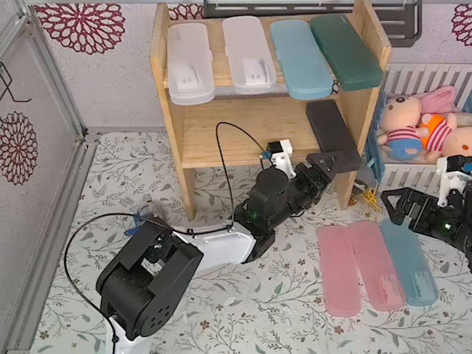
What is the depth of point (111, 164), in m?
1.168
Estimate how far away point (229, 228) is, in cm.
67.4
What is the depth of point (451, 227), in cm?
66.2
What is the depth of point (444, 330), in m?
0.872
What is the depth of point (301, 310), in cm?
89.8
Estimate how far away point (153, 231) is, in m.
0.550
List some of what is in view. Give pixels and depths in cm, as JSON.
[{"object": "black pencil case", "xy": [339, 151], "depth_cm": 83.7}, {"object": "pink plush doll", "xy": [404, 131], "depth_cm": 105.4}, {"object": "wooden two-tier shelf", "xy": [365, 18], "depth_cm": 77.3}, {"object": "dark green pencil case", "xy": [354, 67], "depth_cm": 71.3}, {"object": "teal pencil case on top", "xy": [307, 76], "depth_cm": 70.3}]
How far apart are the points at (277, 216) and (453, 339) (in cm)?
45.6
